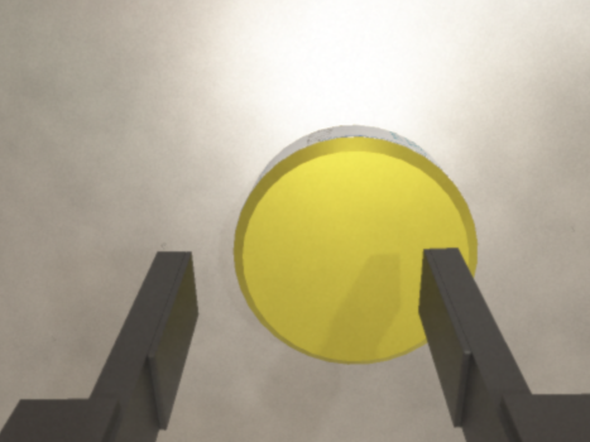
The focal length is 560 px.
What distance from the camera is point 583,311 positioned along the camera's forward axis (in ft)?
0.759

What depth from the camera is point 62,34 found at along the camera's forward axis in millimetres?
209

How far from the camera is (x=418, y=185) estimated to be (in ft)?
0.602

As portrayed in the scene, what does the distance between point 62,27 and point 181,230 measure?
90mm

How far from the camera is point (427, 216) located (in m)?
0.187

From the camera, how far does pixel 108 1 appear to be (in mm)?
205

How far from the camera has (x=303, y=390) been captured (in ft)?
0.826

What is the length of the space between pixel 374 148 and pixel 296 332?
72mm

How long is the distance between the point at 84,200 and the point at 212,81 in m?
0.073

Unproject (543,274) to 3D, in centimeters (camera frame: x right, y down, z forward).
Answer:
(10.0, 2.2, 22.7)

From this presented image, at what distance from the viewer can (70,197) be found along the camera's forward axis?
0.755 ft

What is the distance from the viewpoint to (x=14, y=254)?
240 millimetres

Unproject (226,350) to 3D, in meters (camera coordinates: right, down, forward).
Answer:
(-0.030, 0.056, 0.248)
